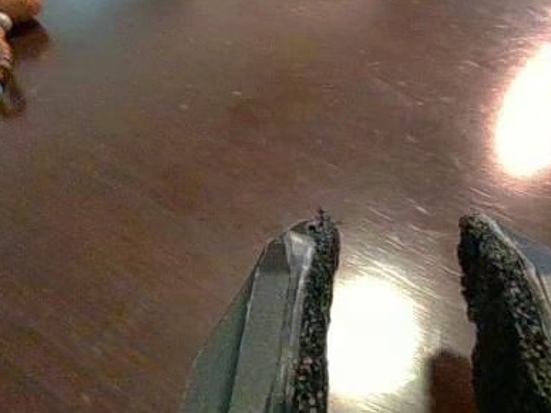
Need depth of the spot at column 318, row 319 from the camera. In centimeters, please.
8.3 centimeters
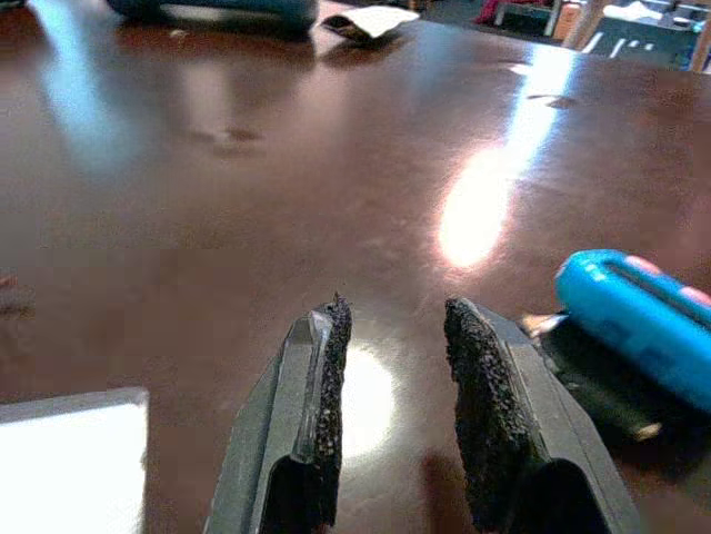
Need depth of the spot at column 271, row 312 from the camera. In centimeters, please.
15.5 centimeters
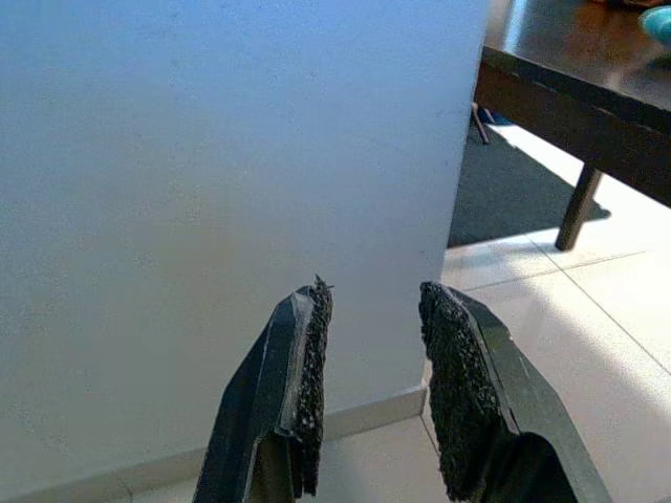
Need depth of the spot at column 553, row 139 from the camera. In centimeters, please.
39.9 centimeters
